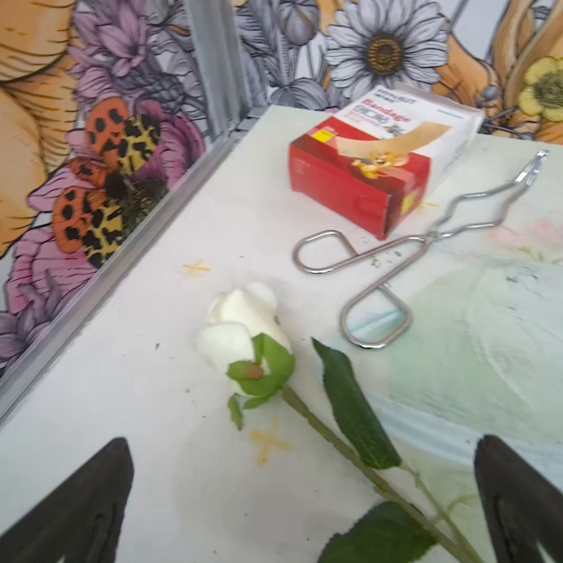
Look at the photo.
Operator: How much must you move, and which ways, to put your fingers on the red bandage box at x=365, y=175, in mm? Leave out the unit. Use signs: + is right and up and forward. Not visible? Then just say "N/A".
Robot: +43, +23, +197
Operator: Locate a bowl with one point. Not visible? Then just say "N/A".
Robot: N/A
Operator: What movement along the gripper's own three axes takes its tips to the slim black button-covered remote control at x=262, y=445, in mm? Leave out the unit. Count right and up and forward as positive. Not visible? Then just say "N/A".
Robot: N/A
